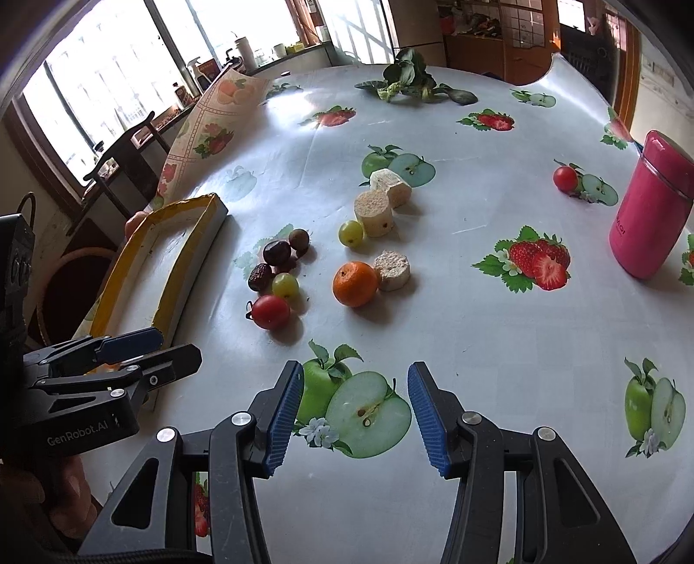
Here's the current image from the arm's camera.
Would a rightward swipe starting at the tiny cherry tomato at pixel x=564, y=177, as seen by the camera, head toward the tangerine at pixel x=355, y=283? No.
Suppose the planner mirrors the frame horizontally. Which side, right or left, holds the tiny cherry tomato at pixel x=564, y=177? Left.
